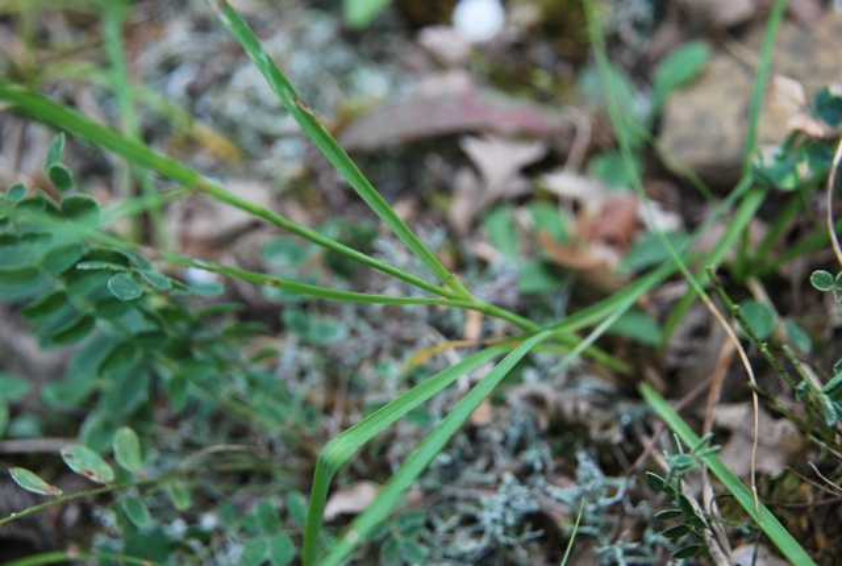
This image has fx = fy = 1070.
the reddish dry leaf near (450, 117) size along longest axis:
0.06 m
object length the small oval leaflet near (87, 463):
0.01 m
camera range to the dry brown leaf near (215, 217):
0.30 m
